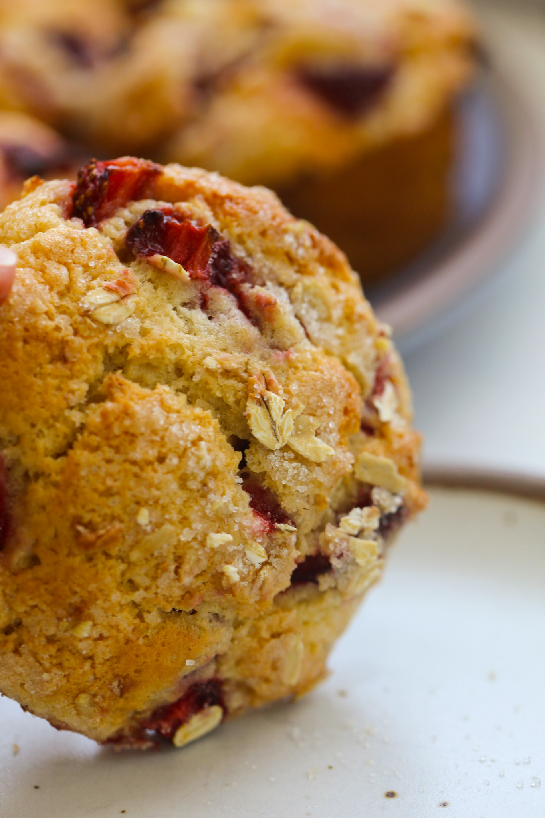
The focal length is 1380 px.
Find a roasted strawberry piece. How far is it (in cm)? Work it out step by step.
Pixel: (190, 250)
Edges: (136, 221), (252, 284)
Span in pixels = √((252 − 136)² + (284 − 221)²) = 132 px
Real span ≈ 1.8 cm
Depth = focal length × real span ÷ span in pixels = 1380 × 1.8 ÷ 132 = 18.8 cm
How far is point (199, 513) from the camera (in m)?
0.18
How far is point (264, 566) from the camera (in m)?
0.18
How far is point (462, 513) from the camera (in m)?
0.24
